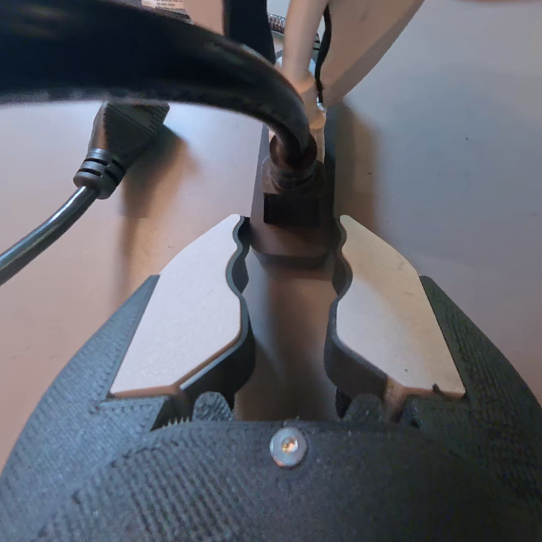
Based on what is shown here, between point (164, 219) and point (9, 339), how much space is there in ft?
0.30

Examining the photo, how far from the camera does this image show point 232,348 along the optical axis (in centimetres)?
7.3

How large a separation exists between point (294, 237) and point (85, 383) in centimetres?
8.8

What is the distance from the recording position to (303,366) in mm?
145

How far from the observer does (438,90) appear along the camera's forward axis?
0.556 feet

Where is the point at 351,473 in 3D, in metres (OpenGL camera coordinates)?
(0.013, -0.031, -0.050)

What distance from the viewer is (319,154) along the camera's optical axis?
0.12m

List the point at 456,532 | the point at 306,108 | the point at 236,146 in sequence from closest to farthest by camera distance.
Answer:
the point at 456,532, the point at 306,108, the point at 236,146

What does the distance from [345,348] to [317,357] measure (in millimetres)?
77

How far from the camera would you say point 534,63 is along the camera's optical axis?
0.551 feet

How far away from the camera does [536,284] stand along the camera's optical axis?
5.63 inches

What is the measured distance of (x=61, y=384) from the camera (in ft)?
0.23

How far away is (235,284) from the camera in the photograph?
4.05 inches

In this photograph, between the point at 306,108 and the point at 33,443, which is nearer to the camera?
the point at 33,443

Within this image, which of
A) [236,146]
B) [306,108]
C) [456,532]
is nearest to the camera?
[456,532]

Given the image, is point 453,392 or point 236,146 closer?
point 453,392

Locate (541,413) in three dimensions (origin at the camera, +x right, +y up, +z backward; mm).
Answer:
(53, -27, -58)

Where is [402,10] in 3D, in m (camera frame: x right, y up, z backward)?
(0.031, 0.062, -0.063)

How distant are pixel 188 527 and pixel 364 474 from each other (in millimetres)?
26

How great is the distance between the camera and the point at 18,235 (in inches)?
6.67

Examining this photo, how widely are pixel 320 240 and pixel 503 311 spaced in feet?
0.32

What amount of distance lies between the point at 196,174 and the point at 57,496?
0.15m
